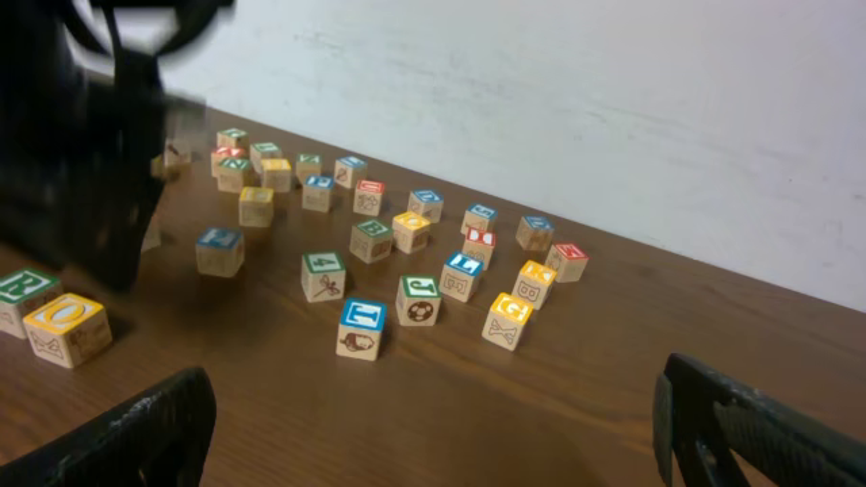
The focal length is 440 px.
### Which edge of the blue-edged cube at pixel 361,319, left or right as the camera sees it, should a person grab to hold it at the end farthest from the gripper?
left

### Tapping the blue-edged cube at pixel 361,319 on its left side as the camera sees it: will that move the blue-edged cube at pixel 361,319 away from the yellow-faced cube at pixel 68,325?
yes

### Which side of the yellow-faced cube at pixel 68,325 do I nudge, right or left, so it ends up farther from the middle of the image?
right

